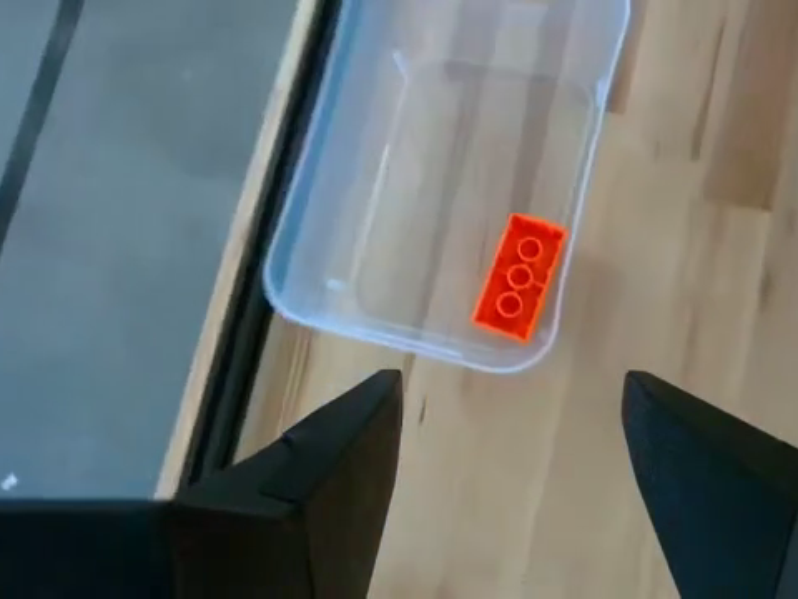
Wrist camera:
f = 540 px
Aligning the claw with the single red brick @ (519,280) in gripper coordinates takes 1.4 cm right and 3.2 cm down.
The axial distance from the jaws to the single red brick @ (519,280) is 18.1 cm.
